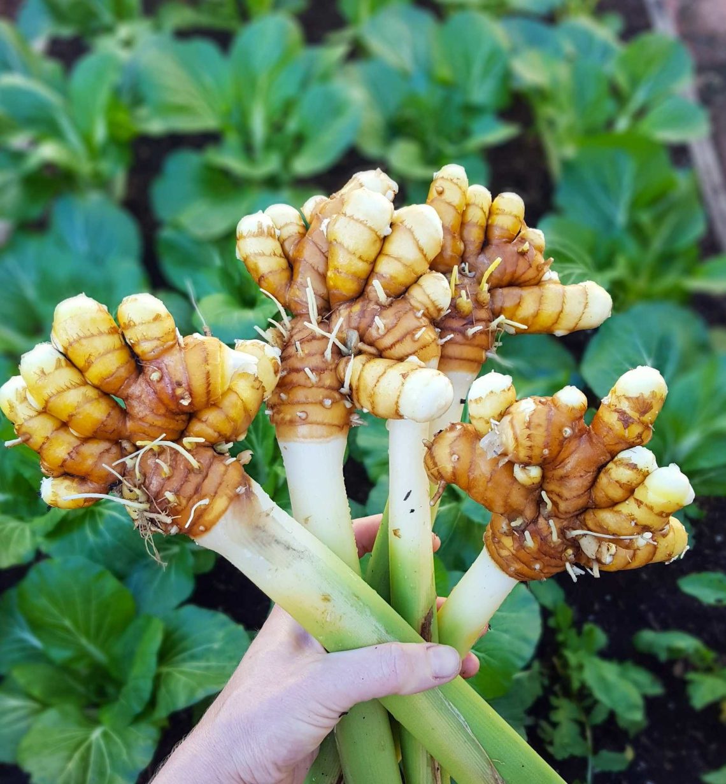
**Question:** Tell me if the harvested root vegetable at pixel <557, 489> is beyond 100cm from the camera.
**Answer:** no

**Question:** camera-to-green leaf at pixel <206, 196> minus camera-to-point at <282, 258>? Answer in a sentence.
**Answer:** The difference in camera distance, the green leaf at pixel <206, 196> minus the point at <282, 258>, is 47.1cm.

**Question:** Is the point at <521, 450> at less than 90cm from the camera?
**Answer:** yes

**Question:** Is the green leafy vegetable at pixel <432, 92> nearer to the camera than the white stem base at pixel <409, 526>, or the other way round? Answer in a sentence.
**Answer:** Looking at the white stem base at pixel <409, 526> and the green leafy vegetable at pixel <432, 92>, the camera sits closer to the white stem base.

**Question:** Not the pixel distance, the real one: how far is the white stem base at pixel <409, 526> from the green leafy vegetable at pixel <432, 92>? Answer in a sentence.
**Answer:** From the white stem base at pixel <409, 526> to the green leafy vegetable at pixel <432, 92> it is 59.3cm.

